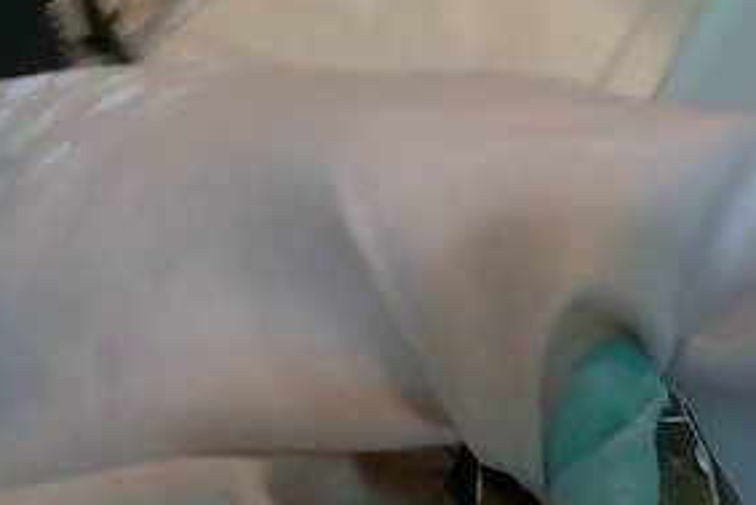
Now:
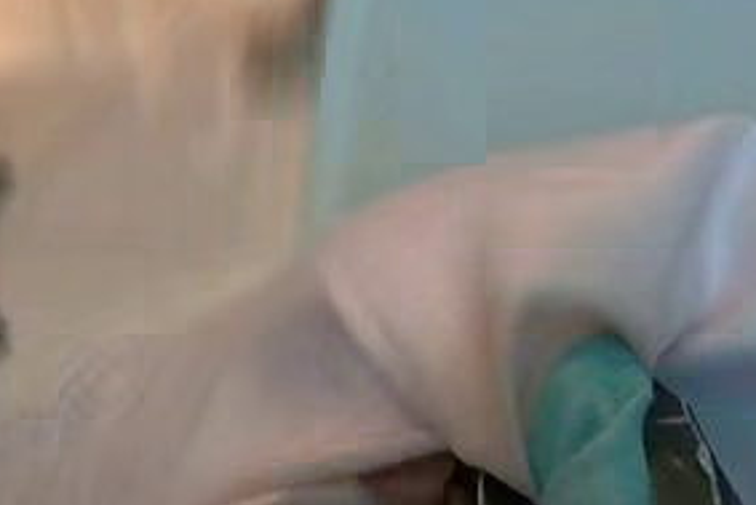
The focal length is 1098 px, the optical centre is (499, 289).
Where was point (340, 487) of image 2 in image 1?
moved
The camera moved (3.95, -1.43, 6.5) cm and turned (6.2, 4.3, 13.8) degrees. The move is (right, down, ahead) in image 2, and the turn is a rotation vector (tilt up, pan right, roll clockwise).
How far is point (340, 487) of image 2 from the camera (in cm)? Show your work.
Match in image 1: it moved, so can't triangulate
Depth by eye ≈ 10.9 cm
